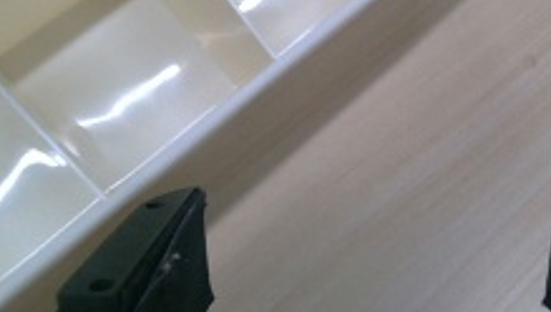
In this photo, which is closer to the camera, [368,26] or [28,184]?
[28,184]

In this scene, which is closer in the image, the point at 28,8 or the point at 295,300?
the point at 28,8

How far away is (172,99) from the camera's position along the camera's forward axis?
0.191 meters

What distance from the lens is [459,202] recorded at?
8.26 inches

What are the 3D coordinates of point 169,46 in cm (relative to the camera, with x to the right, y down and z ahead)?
(-3.5, -3.7, 19.3)

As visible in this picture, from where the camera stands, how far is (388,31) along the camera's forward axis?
0.700ft

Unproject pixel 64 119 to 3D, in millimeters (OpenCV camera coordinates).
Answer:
(-67, -11, 183)

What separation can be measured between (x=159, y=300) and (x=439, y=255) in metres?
0.152

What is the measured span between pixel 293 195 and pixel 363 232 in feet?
0.099

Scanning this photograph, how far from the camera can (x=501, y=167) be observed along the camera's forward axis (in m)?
0.216

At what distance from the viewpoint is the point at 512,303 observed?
0.687 ft

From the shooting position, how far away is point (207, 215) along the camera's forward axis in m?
0.191

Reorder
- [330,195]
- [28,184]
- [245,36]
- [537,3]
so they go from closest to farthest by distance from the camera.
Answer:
1. [245,36]
2. [28,184]
3. [330,195]
4. [537,3]

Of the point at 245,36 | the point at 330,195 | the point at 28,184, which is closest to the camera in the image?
the point at 245,36

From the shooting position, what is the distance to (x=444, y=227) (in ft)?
0.680

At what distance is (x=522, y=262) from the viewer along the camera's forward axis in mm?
212

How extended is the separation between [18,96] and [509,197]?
0.599ft

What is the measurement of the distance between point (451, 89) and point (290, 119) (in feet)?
0.223

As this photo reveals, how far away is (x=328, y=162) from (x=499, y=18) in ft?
0.321

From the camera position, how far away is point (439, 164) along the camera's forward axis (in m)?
0.210

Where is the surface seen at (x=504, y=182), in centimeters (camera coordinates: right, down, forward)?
(9.4, 1.1, 21.5)

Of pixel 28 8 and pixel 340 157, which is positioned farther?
pixel 340 157

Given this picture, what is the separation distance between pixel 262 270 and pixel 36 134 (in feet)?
0.281
